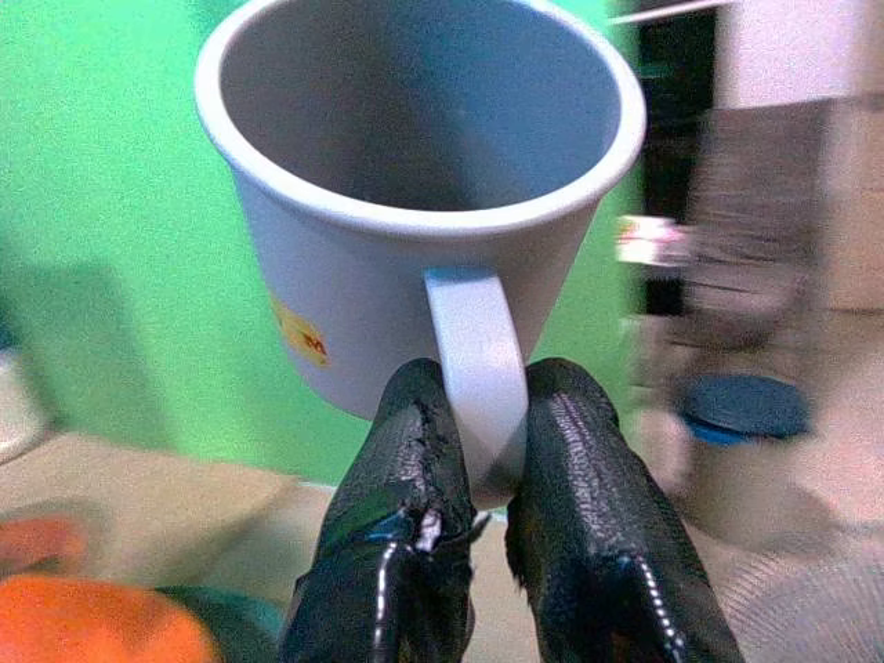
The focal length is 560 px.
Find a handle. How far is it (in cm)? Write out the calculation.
Pixel: (479, 352)
Opposite edges: (463, 266), (508, 499)
Size in pixels = √((508 - 463)² + (499 - 266)²) = 237 px
Real size ≈ 3.5 cm
Depth = focal length × real size / size in pixels = 560 × 3.5 / 237 = 8.3 cm
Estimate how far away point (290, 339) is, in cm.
13.4
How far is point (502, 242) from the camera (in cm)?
8.3
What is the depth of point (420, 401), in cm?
7.3
